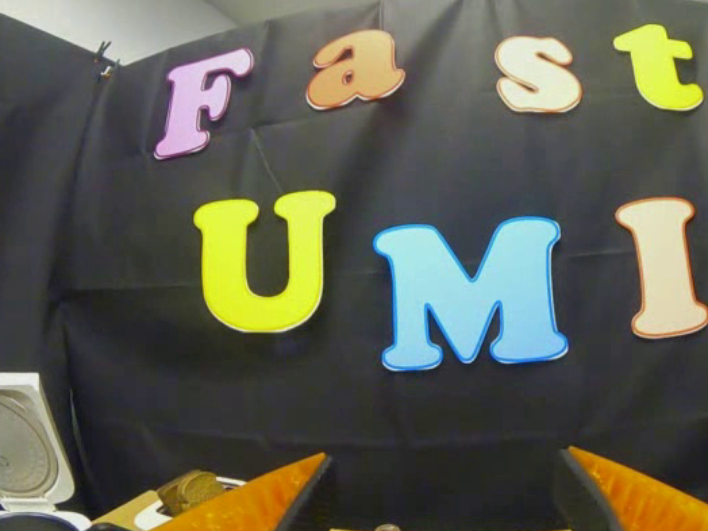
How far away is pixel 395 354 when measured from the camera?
79.1 cm

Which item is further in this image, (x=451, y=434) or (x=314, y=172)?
(x=314, y=172)

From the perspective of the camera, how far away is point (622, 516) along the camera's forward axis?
0.250 feet

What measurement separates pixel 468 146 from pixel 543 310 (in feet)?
1.285

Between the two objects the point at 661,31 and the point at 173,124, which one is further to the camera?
the point at 173,124

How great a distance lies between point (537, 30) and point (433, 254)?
65.5 cm

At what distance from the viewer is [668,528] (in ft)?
0.209

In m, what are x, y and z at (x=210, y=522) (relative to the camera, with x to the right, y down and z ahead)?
(-0.043, 0.076, 0.093)

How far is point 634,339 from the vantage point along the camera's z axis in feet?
2.108

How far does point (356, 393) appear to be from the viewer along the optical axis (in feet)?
2.653

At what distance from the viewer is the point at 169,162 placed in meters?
0.996

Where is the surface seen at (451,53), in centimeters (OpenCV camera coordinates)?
(19.7, -54.9, 85.6)

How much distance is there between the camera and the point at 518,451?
2.252 ft

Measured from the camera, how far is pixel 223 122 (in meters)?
0.992

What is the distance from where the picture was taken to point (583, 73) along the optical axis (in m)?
0.751

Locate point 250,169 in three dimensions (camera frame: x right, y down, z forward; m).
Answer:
(-0.245, -0.248, 0.962)

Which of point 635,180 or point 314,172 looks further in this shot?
point 314,172

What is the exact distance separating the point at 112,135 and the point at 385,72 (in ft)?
2.536

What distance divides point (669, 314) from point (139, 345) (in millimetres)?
1137

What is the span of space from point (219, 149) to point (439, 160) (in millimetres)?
534

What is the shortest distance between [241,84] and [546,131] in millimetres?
755
